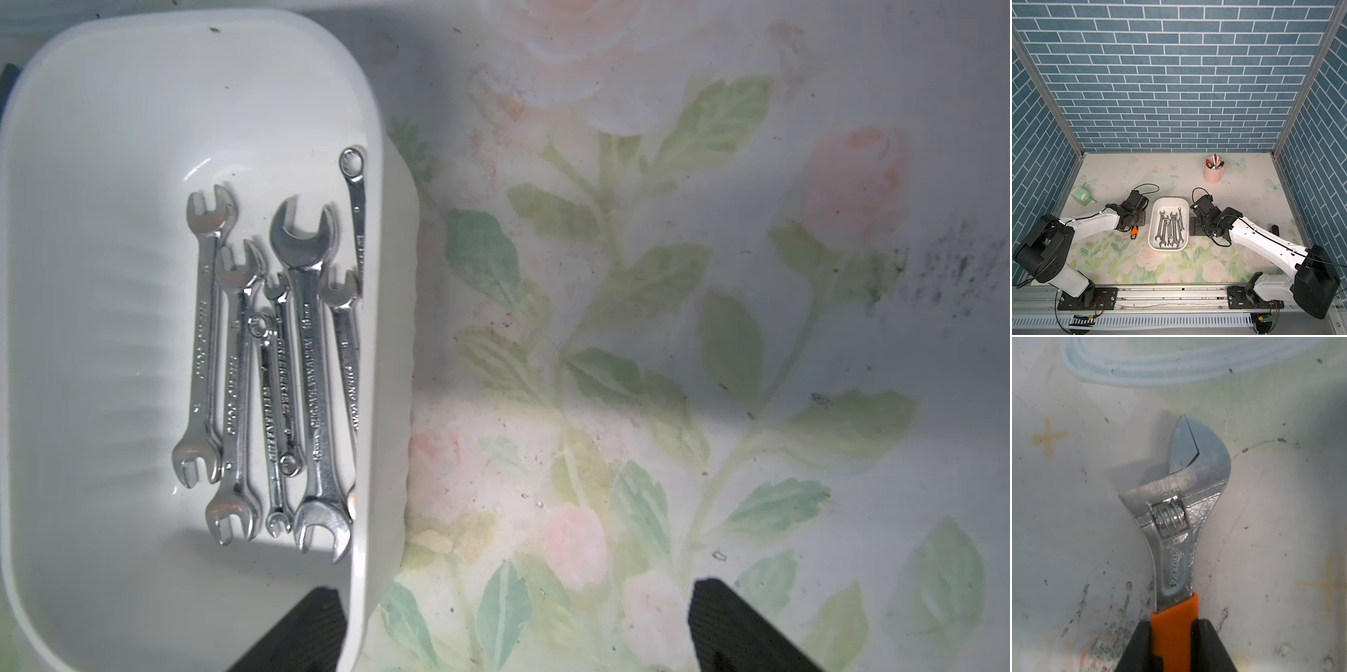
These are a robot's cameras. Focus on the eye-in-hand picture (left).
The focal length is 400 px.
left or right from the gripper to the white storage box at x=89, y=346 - left
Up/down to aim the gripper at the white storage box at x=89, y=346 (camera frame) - up
